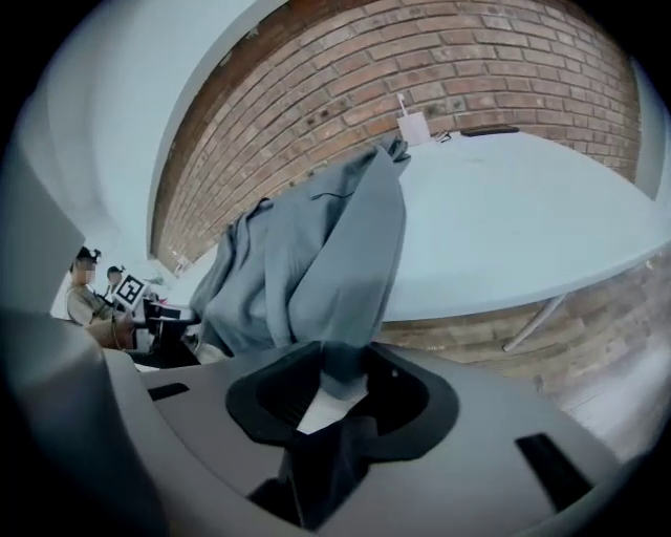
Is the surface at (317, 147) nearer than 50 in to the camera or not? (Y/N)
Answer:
Y
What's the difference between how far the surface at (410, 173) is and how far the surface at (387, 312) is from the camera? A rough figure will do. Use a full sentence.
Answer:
The distance from the camera to the surface at (410, 173) exceeds that to the surface at (387, 312) by 5 in.
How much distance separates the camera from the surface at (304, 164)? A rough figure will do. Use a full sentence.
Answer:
Along the camera's viewing axis, the surface at (304, 164) is 23 in out.
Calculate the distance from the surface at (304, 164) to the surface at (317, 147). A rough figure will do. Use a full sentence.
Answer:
The actual distance between the surface at (304, 164) and the surface at (317, 147) is close to 4 in.
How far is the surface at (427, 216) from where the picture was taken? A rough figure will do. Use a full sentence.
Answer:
The image puts the surface at (427, 216) at a depth of 6 in.
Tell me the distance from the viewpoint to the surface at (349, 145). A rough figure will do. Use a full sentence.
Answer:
Seen from the camera, the surface at (349, 145) lies at a depth of 19 in.
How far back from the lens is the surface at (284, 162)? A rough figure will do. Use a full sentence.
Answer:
The image puts the surface at (284, 162) at a depth of 23 in.
